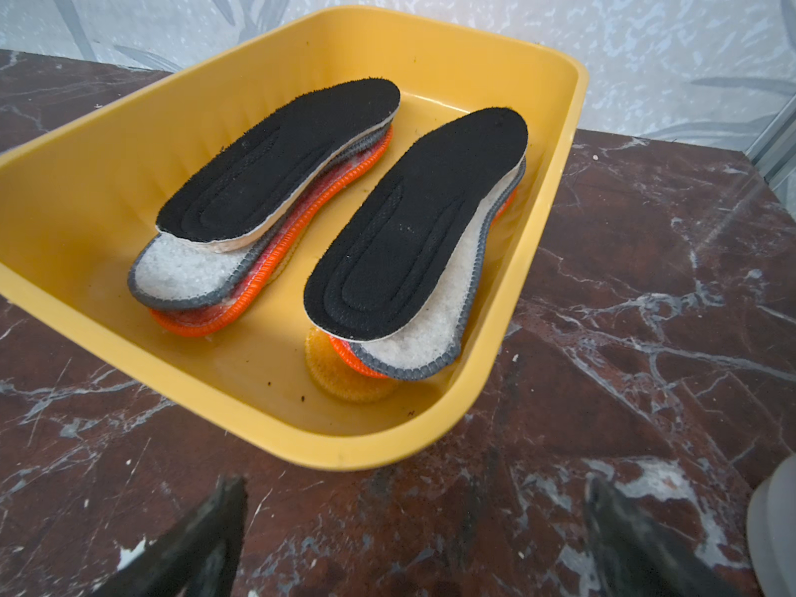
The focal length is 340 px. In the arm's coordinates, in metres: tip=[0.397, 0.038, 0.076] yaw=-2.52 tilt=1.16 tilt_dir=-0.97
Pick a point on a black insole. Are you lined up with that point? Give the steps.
Black insole: at (371, 282)
Where the gripper would land if lowered straight down: (406, 530)
Gap right in the image ≈ -0.022 m
Gap up in the image ≈ 0.097 m
Image right, in the arm's axes = (cos(yaw), sin(yaw)) = (cos(-2.52), sin(-2.52)) = (-0.813, -0.582)
Image up, in the arm's axes = (-sin(yaw), cos(yaw)) = (0.582, -0.813)
Move = gap right · image right + gap up · image up = -0.022 · (-0.813, -0.582) + 0.097 · (0.582, -0.813) = (0.074, -0.066) m
Goal = tip + move = (0.397, 0.038) + (0.074, -0.066) = (0.471, -0.028) m
Distance to move = √(0.074² + (-0.066)²) = 0.099 m
Lined up (within 0.02 m)? 0.099 ≥ 0.02, so no
